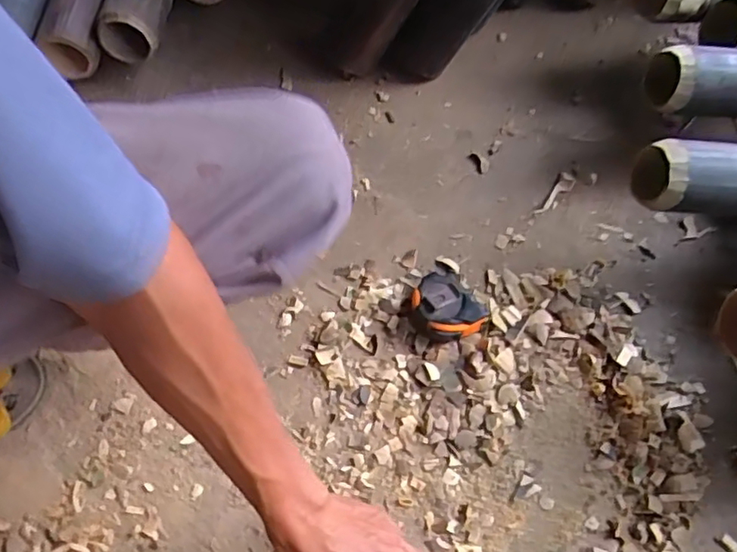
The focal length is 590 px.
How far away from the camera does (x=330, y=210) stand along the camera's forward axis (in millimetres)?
364

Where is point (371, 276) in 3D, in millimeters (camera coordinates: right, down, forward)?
(3, 0, 613)

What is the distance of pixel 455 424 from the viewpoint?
1.801 ft

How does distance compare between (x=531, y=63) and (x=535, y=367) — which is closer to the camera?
(x=535, y=367)

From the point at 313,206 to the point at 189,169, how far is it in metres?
0.074

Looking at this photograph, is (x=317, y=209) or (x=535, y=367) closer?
(x=317, y=209)

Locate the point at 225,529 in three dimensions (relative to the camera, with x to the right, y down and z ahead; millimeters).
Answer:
(-123, 219, 511)

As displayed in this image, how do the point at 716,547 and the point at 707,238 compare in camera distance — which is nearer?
the point at 716,547

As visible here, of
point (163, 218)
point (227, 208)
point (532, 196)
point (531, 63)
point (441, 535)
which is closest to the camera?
point (163, 218)

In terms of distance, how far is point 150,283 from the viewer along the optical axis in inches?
11.16

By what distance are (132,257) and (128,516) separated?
1.109 ft

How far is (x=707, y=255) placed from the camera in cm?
62.9

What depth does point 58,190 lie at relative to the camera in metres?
0.230

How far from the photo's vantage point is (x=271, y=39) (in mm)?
727

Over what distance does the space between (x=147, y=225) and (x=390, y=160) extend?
1.418 ft

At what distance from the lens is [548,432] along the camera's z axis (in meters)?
0.556

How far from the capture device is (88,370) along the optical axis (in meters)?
0.560

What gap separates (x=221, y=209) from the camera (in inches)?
13.53

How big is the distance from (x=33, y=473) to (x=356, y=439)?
0.284 m

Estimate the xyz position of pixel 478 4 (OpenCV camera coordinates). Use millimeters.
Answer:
(113, -279, 610)

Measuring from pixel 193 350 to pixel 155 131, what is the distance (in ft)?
0.436

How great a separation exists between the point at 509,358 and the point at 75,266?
42.6cm

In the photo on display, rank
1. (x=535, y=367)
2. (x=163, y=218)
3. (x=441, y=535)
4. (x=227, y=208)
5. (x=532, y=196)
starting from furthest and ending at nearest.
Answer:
(x=532, y=196)
(x=535, y=367)
(x=441, y=535)
(x=227, y=208)
(x=163, y=218)
